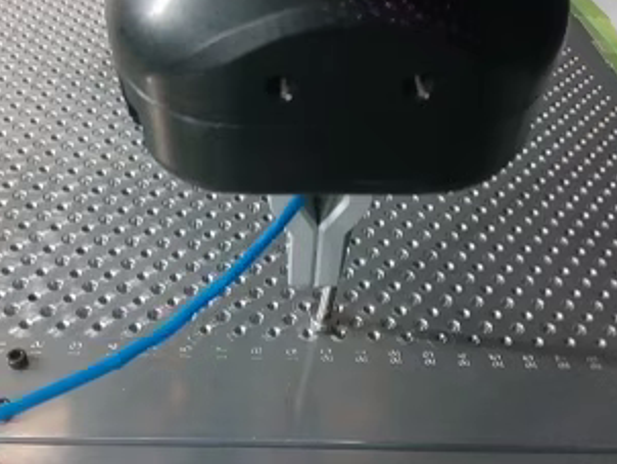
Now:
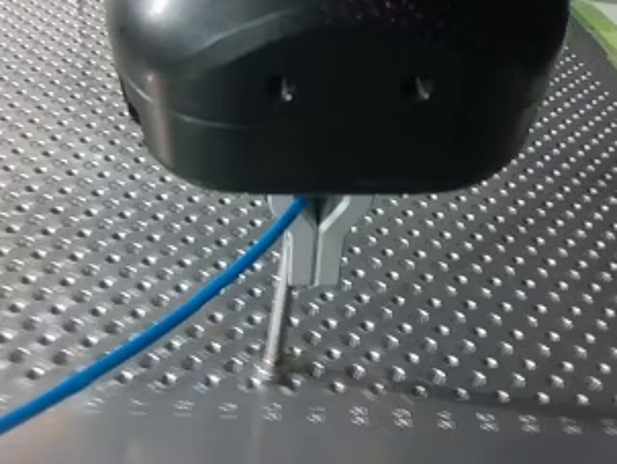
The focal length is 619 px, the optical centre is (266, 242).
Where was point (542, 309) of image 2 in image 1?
[538, 270]
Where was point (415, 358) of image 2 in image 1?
[436, 312]
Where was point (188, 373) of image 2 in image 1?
[255, 325]
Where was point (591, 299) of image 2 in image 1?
[577, 261]
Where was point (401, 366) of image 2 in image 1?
[424, 318]
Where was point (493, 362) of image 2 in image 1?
[498, 314]
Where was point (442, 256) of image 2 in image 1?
[453, 227]
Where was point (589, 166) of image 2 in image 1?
[576, 146]
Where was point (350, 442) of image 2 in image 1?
[389, 377]
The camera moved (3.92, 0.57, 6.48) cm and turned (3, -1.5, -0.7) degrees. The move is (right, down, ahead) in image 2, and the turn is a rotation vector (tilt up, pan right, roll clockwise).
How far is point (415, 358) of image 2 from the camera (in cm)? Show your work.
Same point in image 1: (436, 312)
Lens distortion: small
With the camera's turn undone = (436, 312) rotated by (-3, 1.5, 0.7) degrees = (454, 348)
Disparity in x = 454 - 415 = 39 px
Pixels from centre = 454 - 266 = 188 px
Depth = (focal length * move right - pixels from centre * move ahead) / disparity = (619 * 3.92 - 188 * 6.48) / 39 = (2426.48 - 1218.24) / 39 = 1208.24 / 39 = 31.0 cm
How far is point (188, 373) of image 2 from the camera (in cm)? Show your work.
Same point in image 1: (255, 325)
Lens distortion: small
With the camera's turn undone = (255, 325) rotated by (-3, 1.5, 0.7) degrees = (270, 358)
Disparity in x = 270 - 188 = 82 px
Pixels from centre = 270 - 266 = 4 px
Depth = (focal length * move right - pixels from centre * move ahead) / disparity = (619 * 3.92 - 4 * 6.48) / 82 = (2426.48 - 25.92) / 82 = 2400.56 / 82 = 29.3 cm
